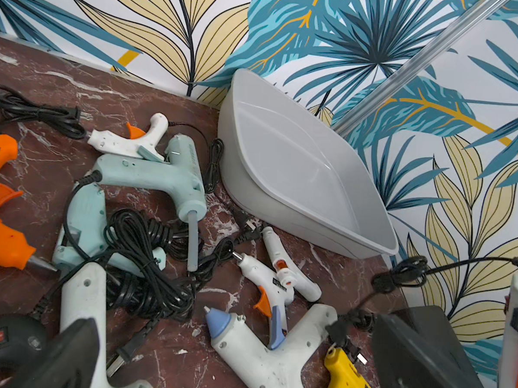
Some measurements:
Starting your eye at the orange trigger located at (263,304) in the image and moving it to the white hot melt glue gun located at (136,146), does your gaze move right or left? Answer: left
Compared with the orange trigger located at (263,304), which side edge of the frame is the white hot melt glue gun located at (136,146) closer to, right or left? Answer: left
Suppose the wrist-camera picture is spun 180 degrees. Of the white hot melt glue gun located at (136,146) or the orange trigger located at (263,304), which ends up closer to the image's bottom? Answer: the white hot melt glue gun
